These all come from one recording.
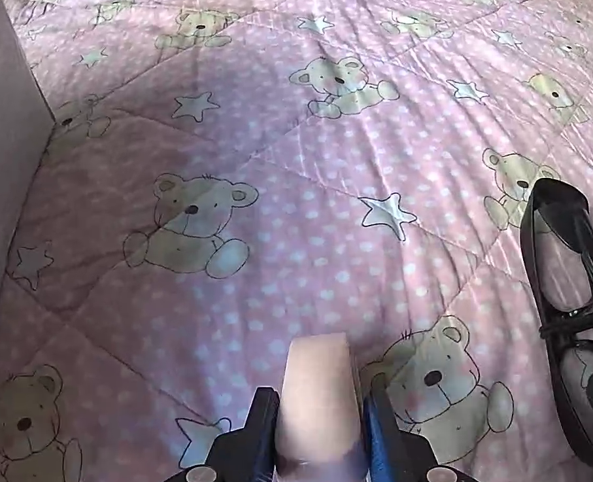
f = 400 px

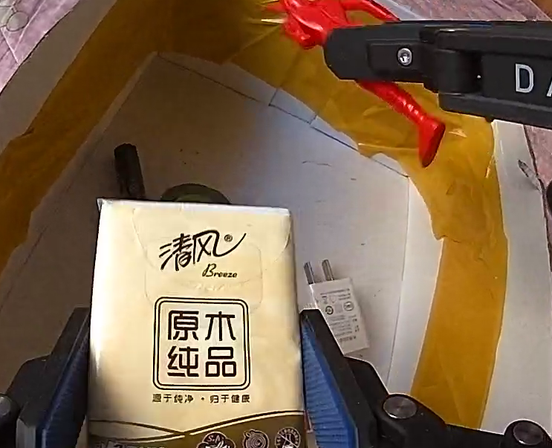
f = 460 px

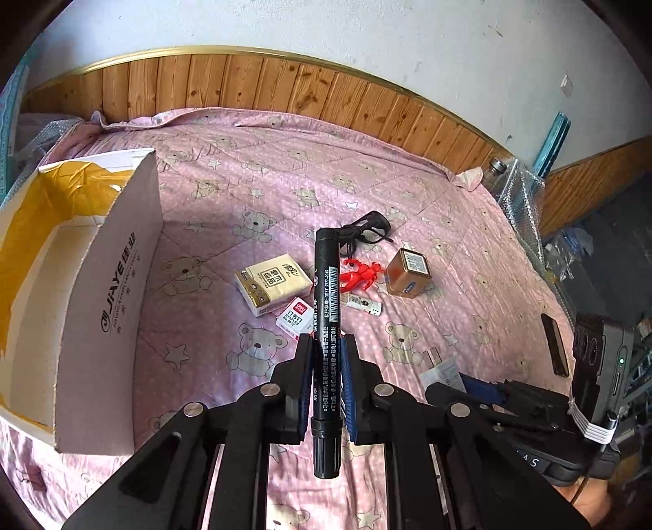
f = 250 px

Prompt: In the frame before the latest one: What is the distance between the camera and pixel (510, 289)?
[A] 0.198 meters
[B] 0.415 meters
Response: [A]

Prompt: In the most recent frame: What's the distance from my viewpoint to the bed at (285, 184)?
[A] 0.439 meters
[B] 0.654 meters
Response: [A]

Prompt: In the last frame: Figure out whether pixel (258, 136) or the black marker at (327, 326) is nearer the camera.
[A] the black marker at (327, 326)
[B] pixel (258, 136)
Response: [A]

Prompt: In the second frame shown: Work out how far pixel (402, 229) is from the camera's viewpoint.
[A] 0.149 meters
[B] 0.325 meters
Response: [B]

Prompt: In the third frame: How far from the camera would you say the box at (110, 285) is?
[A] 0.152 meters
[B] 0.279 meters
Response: [A]

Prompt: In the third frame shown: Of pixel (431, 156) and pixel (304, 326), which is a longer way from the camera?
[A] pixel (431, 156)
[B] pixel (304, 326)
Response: [A]

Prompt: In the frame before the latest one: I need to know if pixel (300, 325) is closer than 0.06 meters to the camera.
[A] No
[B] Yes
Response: [A]

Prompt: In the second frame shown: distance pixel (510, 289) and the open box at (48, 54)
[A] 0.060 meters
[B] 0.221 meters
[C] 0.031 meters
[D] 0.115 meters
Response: [B]

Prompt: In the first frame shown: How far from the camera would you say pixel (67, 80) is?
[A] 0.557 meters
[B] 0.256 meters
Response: [B]

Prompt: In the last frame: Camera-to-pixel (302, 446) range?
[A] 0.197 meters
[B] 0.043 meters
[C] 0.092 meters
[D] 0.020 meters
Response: [A]

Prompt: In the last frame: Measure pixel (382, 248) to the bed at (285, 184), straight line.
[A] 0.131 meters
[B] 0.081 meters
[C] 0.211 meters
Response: [C]

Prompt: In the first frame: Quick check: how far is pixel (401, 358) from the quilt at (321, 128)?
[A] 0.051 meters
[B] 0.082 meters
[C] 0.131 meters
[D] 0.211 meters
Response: [C]

